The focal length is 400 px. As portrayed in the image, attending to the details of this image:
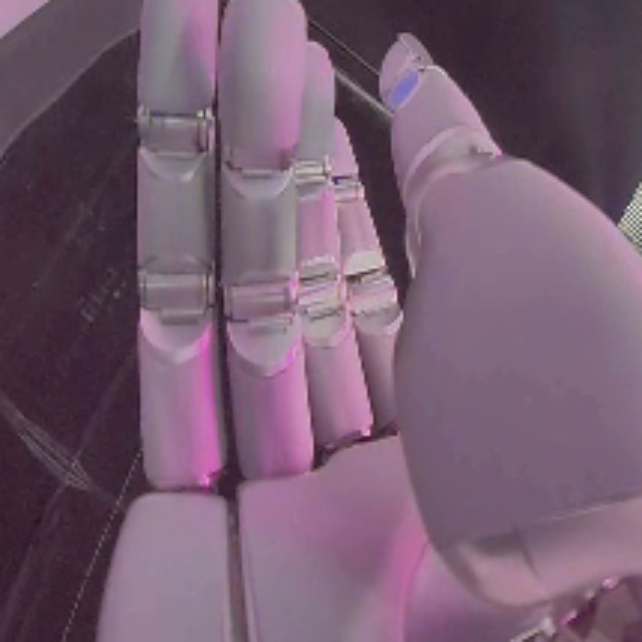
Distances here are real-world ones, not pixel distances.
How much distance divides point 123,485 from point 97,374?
149mm

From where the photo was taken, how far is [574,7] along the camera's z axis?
0.832 metres

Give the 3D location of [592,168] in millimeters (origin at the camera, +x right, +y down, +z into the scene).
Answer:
(914, -389, 1106)

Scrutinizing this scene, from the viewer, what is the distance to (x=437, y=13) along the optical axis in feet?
3.215

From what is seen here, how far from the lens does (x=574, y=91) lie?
975 millimetres

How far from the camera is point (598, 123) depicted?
1.009 meters

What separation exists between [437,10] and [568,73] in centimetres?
44.7

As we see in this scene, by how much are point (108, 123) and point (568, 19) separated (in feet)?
4.055

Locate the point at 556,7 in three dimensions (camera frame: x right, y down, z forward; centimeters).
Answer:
(65.1, -71.0, 85.3)

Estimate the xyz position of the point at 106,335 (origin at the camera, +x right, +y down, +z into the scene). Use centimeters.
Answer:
(-38.1, 3.7, 69.5)

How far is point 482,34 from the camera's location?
976 mm

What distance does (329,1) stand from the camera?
1.045 m

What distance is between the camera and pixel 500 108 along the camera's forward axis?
109.1 cm

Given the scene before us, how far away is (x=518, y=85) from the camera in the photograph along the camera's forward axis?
1.029 metres

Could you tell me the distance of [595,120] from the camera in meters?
1.008
